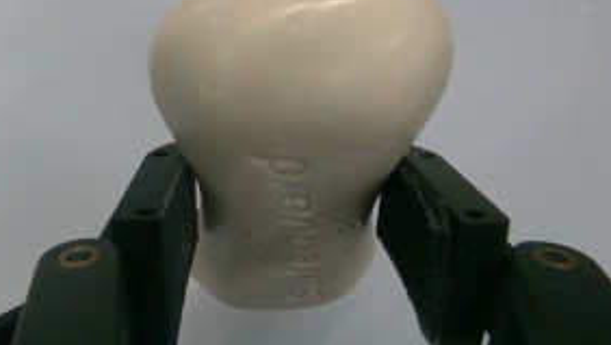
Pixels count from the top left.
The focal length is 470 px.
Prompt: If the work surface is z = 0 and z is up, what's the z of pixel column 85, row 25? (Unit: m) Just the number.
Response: 0.000

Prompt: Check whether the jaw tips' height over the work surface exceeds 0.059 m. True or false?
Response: true

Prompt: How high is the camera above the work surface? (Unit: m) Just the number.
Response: 0.177

